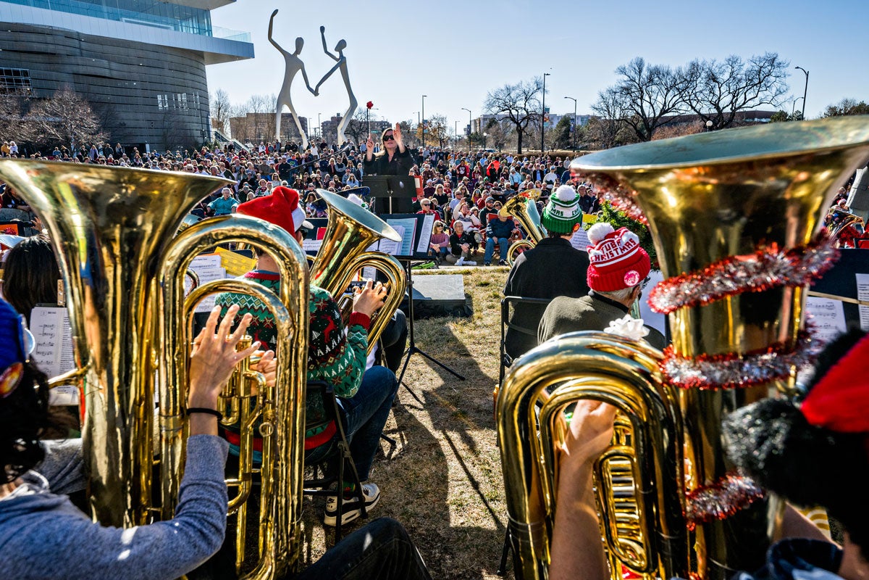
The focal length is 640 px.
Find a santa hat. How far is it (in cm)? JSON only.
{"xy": [278, 209], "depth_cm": 217.5}
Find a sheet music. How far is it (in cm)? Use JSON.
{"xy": [53, 349], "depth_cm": 196.3}
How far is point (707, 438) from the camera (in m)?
1.08
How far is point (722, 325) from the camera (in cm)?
102.5
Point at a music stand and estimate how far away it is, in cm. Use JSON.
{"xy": [410, 293], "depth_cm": 356.0}
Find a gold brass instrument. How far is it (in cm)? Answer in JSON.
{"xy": [356, 256], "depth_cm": 239.8}
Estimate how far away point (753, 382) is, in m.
1.01
